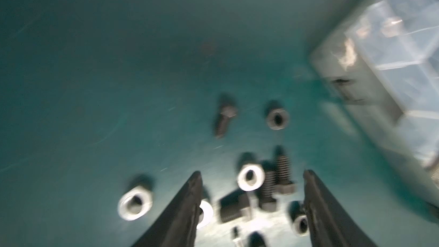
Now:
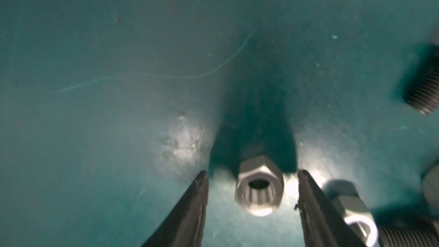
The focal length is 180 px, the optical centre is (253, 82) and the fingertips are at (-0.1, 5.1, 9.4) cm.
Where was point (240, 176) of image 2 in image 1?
[126, 199]
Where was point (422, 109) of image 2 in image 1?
[217, 136]
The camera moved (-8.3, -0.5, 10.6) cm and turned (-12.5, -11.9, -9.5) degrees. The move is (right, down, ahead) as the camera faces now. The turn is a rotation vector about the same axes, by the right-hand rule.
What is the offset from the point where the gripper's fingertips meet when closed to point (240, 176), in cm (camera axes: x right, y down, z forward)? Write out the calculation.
Match in image 1: (126, 199)
Lens distortion: small
With the camera's turn undone = (126, 199) rotated by (12.5, 11.9, 9.5) degrees = (173, 125)
Shift in x = 173 − 240 = -67 px
Pixels from centre = 173 − 253 = -80 px
Depth = (focal length × move right − pixels from centre × move ahead) ÷ shift = (180 × (-8.3) − (-80) × 10.6) ÷ (-67) = (-1494 − (-848)) ÷ (-67) = -646 ÷ (-67) = 9.6 cm
Right of the camera ≈ -0.7 cm
Down from the camera ≈ 4.7 cm
Offset = (right, down, depth) − fingertips = (-0.7, 4.7, 9.6) − (-0.1, 5.1, 9.4) = (-0.6, -0.4, 0.2) cm
Would closing now pinch that exact spot? yes
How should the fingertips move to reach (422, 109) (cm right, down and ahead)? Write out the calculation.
Match in image 1: (217, 136)
Lens distortion: small
With the camera's turn undone = (217, 136) rotated by (12.5, 11.9, 9.5) degrees = (251, 91)
Shift in x = 251 − 422 = -171 px
Pixels from centre = 251 − 253 = -2 px
Depth = (focal length × move right − pixels from centre × move ahead) ÷ shift = (180 × (-8.3) − (-2) × 10.6) ÷ (-171) = (-1494 − (-21.2)) ÷ (-171) = -1472.8 ÷ (-171) = 8.6 cm
Right of the camera = (x − centre x) × depth ÷ focal length = (422 − 253) × 8.6 ÷ 180 = 8.1 cm
Down from the camera = (y − centre y) × depth ÷ focal length = (109 − 82) × 8.6 ÷ 180 = 1.3 cm
Offset = (right, down, depth) − fingertips = (8.1, 1.3, 8.6) − (-0.1, 5.1, 9.4) = (8.2, -3.8, -0.8) cm
Would closing now pinch that exact spot? no
